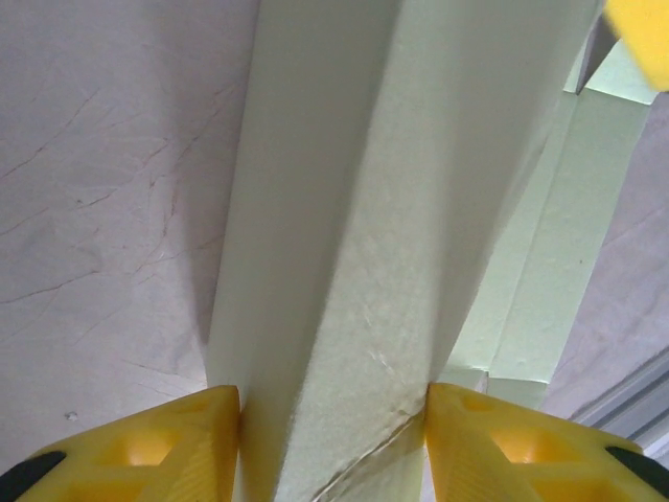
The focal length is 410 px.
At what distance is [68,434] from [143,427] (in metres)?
0.126

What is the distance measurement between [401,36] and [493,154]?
27 mm

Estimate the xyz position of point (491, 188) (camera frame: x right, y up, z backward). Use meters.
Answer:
(0.030, 0.012, -0.076)

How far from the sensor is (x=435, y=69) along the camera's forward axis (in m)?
0.067

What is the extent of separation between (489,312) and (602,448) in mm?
141

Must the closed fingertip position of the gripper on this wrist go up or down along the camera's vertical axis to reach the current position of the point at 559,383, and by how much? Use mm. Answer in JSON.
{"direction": "down", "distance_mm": 39}

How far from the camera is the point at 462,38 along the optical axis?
6.7 centimetres

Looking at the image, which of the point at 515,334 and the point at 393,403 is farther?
the point at 515,334

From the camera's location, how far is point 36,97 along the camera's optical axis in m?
0.130

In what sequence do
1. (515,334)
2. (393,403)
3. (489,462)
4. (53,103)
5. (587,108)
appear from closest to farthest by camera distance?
(489,462), (393,403), (53,103), (587,108), (515,334)

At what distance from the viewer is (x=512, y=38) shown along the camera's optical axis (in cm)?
6.8

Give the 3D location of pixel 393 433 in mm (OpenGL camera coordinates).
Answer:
(14, -38, -85)

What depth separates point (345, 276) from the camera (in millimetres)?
71

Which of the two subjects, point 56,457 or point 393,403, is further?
point 393,403

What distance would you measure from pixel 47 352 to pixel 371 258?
0.475 feet

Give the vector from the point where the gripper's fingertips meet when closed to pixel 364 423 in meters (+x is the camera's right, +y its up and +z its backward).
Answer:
(0.006, 0.001, 0.012)

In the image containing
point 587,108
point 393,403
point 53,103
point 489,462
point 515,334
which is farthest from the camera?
point 515,334

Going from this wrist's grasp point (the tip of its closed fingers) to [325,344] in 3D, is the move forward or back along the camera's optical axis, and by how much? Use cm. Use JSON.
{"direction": "back", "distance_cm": 2.0}

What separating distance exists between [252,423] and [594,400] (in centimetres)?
23.8

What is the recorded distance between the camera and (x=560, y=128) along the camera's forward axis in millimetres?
184

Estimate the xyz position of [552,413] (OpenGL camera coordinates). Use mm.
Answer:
(130, -94, -237)

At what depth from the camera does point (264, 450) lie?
0.266ft

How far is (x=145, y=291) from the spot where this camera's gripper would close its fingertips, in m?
0.097

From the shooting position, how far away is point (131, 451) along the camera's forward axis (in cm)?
7.1

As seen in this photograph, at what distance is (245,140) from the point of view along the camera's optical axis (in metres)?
0.140

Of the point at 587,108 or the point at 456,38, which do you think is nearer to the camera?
the point at 456,38

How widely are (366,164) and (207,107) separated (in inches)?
3.88
